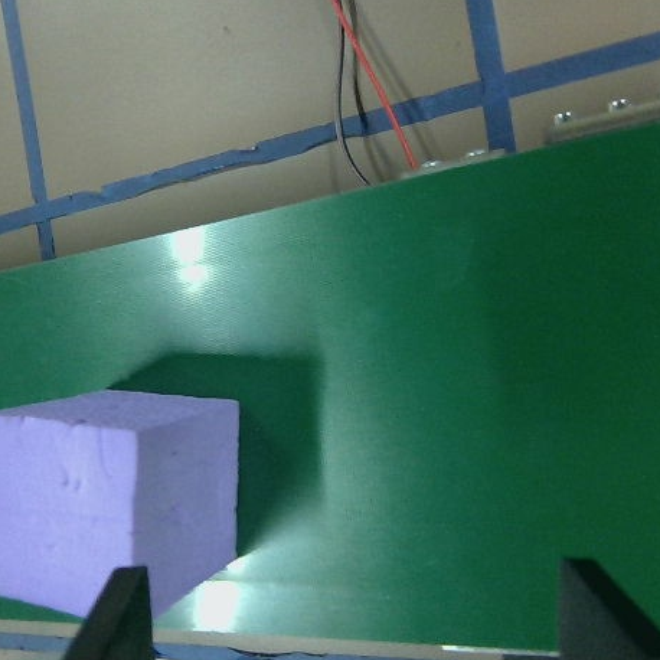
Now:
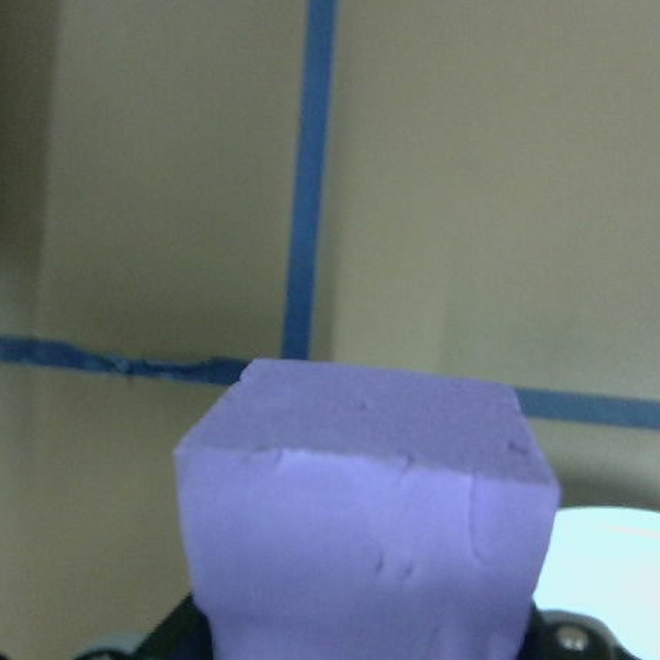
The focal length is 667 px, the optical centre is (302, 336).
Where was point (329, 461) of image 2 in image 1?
moved
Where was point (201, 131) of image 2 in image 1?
out of view
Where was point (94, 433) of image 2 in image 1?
out of view
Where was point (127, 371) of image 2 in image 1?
out of view
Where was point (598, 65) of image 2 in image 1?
out of view
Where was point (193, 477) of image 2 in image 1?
moved
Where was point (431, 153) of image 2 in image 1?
out of view
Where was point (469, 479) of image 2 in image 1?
moved
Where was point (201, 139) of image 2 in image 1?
out of view
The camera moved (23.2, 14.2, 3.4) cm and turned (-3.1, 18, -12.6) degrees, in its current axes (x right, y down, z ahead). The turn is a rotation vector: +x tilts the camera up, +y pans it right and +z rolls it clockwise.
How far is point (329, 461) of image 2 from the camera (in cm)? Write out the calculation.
Same point in image 1: it moved, so can't triangulate
Depth: about 11.0 cm
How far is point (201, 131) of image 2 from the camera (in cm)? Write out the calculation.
Same point in image 1: out of view, so can't triangulate
Depth: about 23.6 cm
